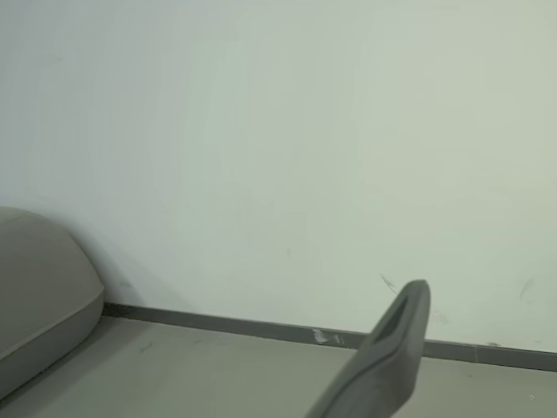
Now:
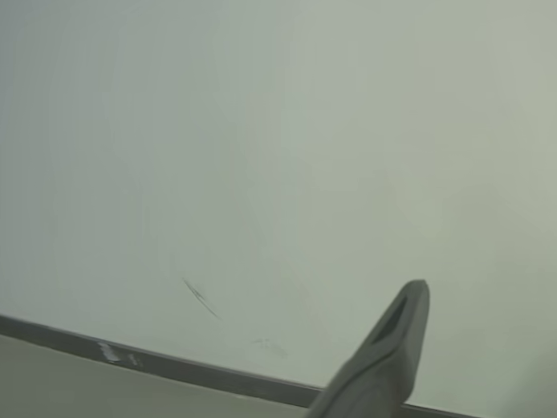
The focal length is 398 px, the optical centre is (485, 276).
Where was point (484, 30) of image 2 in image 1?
out of view
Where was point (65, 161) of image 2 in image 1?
[306, 205]
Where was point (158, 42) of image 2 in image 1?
[378, 126]
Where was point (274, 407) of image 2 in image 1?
[439, 362]
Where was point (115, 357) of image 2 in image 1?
[324, 338]
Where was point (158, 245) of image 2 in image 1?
[365, 254]
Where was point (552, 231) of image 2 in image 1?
out of view
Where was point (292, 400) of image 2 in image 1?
[449, 356]
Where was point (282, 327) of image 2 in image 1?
[447, 301]
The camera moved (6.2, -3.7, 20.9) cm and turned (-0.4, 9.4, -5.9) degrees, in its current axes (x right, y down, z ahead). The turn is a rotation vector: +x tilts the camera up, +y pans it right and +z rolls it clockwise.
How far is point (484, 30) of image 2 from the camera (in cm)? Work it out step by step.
In image 1: out of view, so can't triangulate
Depth by eye ~ 28.9 cm
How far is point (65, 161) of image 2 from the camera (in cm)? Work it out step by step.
In image 1: (306, 205)
Lens distortion: too large to triangulate
Depth by eye ~ 41.6 cm
